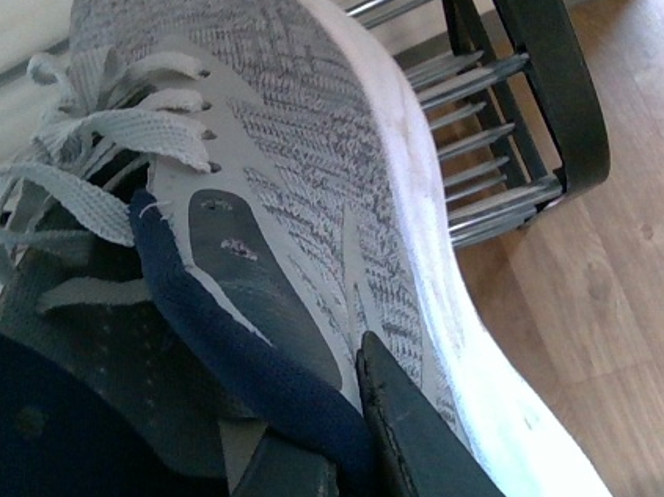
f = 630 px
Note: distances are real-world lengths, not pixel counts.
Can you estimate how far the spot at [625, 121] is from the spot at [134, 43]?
69.3 centimeters
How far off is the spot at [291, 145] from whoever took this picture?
13.6 centimeters
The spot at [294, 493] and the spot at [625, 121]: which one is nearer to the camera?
the spot at [294, 493]
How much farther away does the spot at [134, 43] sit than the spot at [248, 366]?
8.8 centimeters
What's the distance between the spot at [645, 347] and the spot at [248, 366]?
75.1 centimeters
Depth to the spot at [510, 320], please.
76.1 centimeters
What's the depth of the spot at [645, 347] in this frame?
72.6 centimeters
